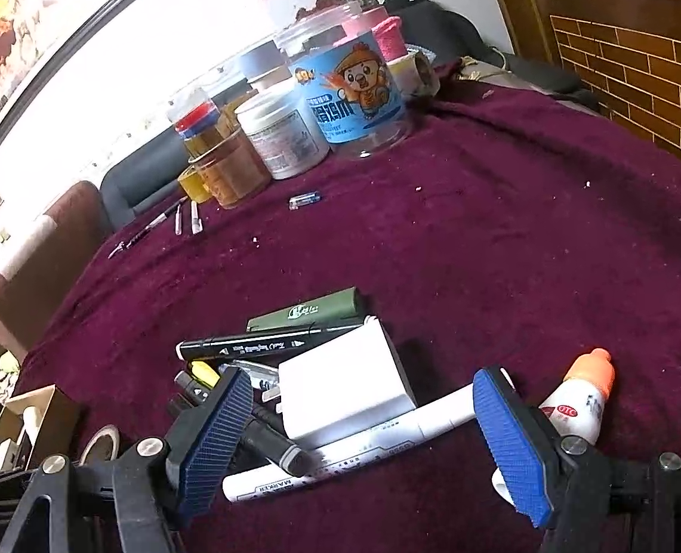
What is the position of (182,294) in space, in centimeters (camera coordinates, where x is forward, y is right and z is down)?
(34.4, -15.8, 1.8)

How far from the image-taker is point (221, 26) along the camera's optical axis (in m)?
1.275

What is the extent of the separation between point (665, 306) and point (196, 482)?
19.5cm

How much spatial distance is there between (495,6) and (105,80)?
1.866m

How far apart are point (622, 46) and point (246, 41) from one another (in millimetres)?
1416

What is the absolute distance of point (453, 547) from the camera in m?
0.104

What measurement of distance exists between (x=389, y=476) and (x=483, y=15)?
1804mm

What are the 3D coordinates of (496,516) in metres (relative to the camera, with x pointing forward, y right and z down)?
(0.105, 0.056, 0.089)

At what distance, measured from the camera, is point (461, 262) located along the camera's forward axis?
0.210m

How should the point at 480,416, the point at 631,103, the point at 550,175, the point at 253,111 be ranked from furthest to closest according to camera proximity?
1. the point at 631,103
2. the point at 253,111
3. the point at 550,175
4. the point at 480,416

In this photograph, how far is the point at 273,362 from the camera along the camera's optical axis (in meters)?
0.211

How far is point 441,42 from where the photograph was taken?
3.750 ft

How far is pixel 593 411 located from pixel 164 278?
419mm

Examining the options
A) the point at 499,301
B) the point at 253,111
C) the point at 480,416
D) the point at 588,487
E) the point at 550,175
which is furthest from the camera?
the point at 253,111

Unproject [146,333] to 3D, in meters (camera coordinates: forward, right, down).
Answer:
(0.325, -0.192, 0.056)

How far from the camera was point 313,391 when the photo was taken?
15.8 cm

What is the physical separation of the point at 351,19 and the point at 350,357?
12.33 inches

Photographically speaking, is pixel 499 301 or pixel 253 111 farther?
pixel 253 111

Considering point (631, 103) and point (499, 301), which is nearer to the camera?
point (499, 301)

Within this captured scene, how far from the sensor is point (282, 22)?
30.7 cm

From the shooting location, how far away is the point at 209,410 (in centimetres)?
8.7

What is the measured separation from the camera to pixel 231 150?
411mm

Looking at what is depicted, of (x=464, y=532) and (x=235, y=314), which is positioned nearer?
(x=464, y=532)
